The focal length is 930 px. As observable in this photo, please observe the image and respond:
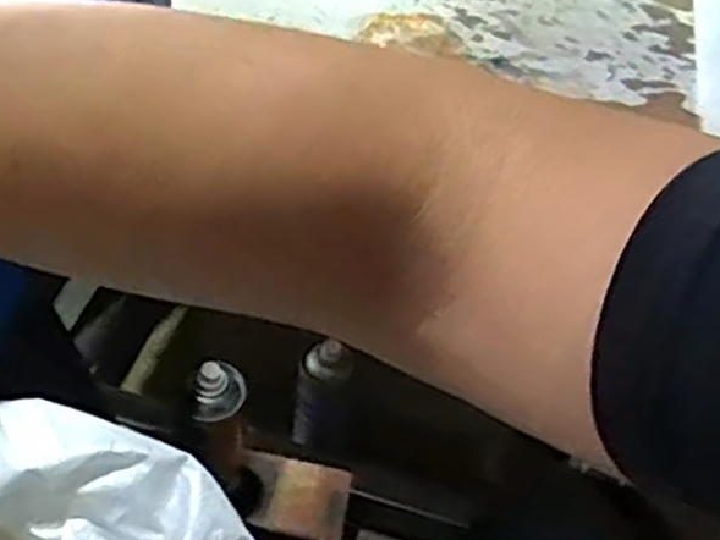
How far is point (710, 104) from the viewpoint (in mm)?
627

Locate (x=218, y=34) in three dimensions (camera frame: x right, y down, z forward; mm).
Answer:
(-36, -60, 237)

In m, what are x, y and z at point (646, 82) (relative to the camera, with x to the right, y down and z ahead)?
(0.195, -0.128, 0.642)

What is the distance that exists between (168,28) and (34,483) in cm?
27.3

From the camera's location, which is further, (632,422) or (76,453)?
(76,453)

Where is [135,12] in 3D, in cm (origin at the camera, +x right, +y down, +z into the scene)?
(-5.8, -6.7, 23.8)

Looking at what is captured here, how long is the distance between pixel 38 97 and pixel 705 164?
0.17 m

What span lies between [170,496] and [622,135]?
303 mm

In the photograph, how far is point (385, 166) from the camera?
229mm

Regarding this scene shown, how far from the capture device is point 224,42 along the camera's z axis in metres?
0.24

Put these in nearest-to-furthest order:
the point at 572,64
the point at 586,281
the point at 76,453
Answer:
the point at 586,281
the point at 76,453
the point at 572,64

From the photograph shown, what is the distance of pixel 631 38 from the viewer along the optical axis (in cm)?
67.9

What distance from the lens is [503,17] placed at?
0.68 metres

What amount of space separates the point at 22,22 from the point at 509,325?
0.475ft

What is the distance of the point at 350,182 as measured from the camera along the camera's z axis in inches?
8.99

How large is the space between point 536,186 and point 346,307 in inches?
2.54

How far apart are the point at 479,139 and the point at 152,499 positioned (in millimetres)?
293

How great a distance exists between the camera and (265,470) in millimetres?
892

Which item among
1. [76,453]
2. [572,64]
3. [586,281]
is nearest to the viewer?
[586,281]

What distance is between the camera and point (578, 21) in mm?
684

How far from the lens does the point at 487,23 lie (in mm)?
674

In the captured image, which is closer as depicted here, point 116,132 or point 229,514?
point 116,132

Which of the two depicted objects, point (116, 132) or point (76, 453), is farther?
point (76, 453)
